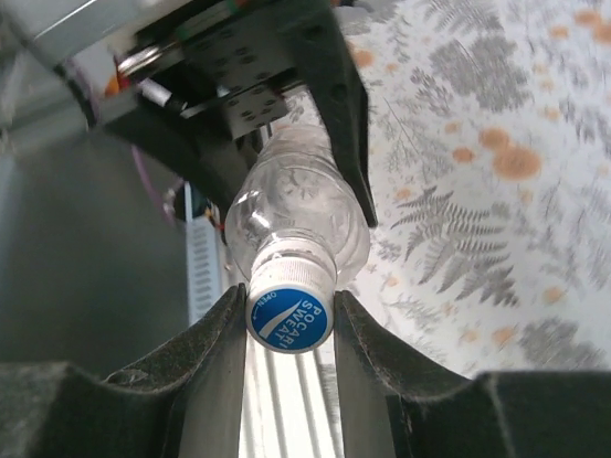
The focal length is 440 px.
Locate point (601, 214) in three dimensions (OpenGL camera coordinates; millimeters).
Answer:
(279, 13, -412)

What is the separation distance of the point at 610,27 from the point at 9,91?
42.50 inches

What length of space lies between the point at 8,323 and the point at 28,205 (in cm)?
21.1

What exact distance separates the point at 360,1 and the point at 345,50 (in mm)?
653

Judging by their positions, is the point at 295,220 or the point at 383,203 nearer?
the point at 295,220

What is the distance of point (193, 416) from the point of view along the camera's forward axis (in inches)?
2.44

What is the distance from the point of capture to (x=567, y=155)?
0.456 metres

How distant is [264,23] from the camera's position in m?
0.169

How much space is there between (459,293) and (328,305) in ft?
1.021

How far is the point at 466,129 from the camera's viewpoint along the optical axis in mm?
512

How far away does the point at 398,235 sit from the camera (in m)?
0.463

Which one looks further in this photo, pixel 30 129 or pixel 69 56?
pixel 30 129

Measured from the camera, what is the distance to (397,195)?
49.1 centimetres

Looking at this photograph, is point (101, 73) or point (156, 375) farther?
point (101, 73)

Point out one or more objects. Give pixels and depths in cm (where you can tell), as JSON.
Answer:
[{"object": "cap", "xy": [290, 309], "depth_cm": 13.4}, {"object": "clear bottle", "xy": [295, 216]}]

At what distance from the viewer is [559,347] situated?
36.2 cm

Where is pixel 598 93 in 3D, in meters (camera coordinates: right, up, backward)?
(0.323, 0.150, -0.486)

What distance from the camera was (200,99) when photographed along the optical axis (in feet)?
0.713
